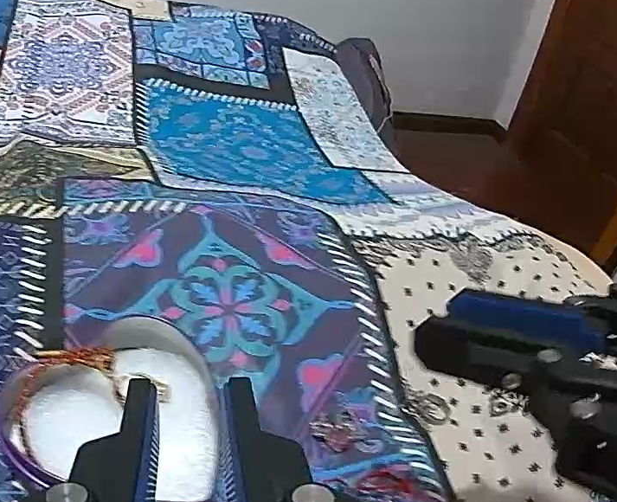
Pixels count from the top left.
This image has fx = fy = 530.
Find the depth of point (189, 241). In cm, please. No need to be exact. I'd estimate 33 centimeters.
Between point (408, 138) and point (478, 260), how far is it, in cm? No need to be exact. I'd say 167 centimeters.
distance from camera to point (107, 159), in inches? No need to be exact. Depth: 17 inches.
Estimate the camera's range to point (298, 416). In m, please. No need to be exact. I'd estimate 0.27 meters.
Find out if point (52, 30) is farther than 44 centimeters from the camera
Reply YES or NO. YES
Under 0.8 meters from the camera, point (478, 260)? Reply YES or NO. YES
